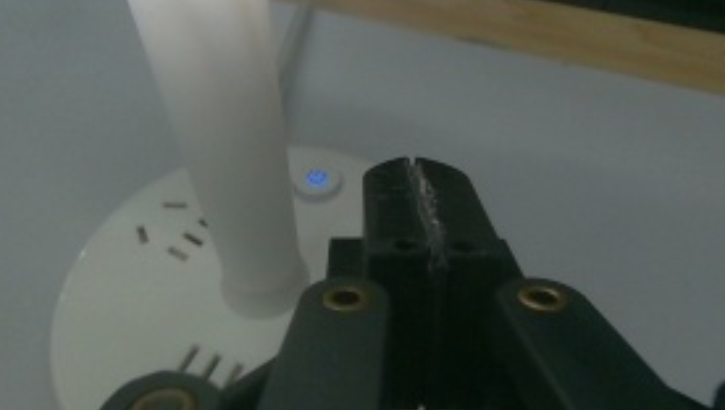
| camera range to point (61, 98) | 26.0 cm |
| point (203, 127) camera depth | 10.3 cm |
| point (61, 98) to point (621, 95) straight line | 25.7 cm |
| closer: point (290, 337) or point (621, 95) | point (290, 337) |
| point (263, 106) distance from viewpoint | 10.6 cm |
| point (290, 193) observed depth | 13.1 cm |
